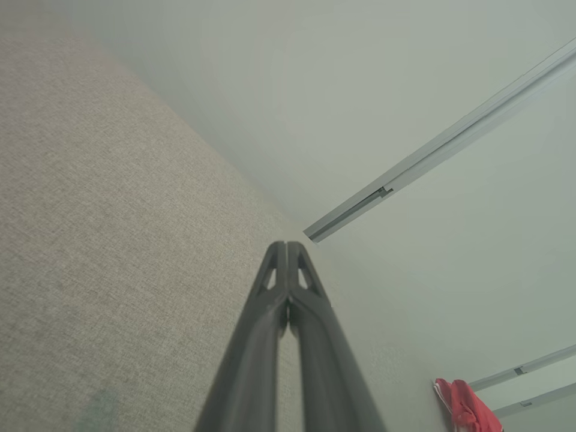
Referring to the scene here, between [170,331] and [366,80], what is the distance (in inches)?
25.53

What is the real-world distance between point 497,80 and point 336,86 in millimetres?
359

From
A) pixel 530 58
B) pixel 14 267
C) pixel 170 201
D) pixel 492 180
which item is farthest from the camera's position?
pixel 492 180

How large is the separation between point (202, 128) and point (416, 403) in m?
0.716

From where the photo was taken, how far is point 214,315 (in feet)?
0.777

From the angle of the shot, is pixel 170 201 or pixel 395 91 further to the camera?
pixel 395 91

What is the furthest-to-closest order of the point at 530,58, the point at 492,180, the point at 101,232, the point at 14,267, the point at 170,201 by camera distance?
the point at 492,180 > the point at 530,58 > the point at 170,201 > the point at 101,232 > the point at 14,267

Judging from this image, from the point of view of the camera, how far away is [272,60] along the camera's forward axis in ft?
2.113

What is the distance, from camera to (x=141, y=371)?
0.564 feet

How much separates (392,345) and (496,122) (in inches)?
23.21

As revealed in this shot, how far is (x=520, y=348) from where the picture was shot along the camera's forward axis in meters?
1.068

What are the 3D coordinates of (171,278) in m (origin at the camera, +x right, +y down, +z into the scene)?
(-0.091, 0.049, 0.227)

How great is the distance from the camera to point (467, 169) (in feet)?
2.470

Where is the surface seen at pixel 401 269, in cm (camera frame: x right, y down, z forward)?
(36.5, 17.2, 91.8)

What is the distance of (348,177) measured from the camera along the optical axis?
2.527 ft

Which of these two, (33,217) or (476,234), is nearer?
(33,217)

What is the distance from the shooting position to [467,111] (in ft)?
2.222

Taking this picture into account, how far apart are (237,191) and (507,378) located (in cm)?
139.4

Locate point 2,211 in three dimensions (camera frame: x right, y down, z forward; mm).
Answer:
(-167, -3, 166)

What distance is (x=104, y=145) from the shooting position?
26.3cm

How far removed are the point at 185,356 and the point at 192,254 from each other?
0.293ft

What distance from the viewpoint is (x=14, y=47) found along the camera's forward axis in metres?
0.258

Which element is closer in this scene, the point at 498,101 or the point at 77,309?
the point at 77,309
